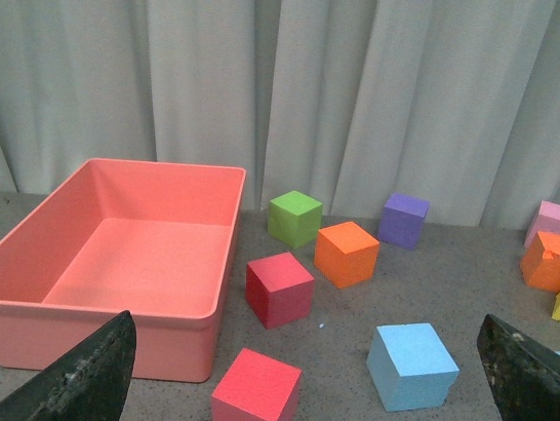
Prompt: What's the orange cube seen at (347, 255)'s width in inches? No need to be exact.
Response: approximately 3 inches

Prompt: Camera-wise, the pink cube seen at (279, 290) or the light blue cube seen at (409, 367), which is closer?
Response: the light blue cube

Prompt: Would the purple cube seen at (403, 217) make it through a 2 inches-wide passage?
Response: no

